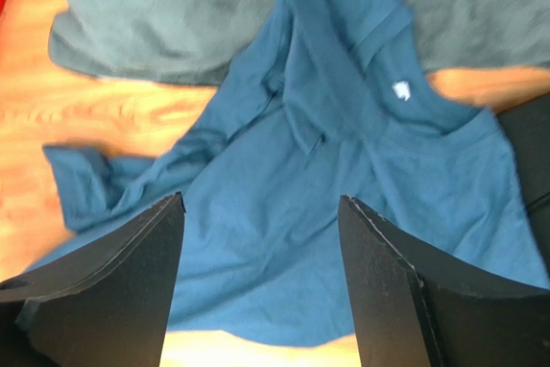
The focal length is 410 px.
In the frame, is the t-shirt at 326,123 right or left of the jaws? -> Right.
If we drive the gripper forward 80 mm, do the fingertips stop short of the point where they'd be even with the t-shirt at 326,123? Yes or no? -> Yes.
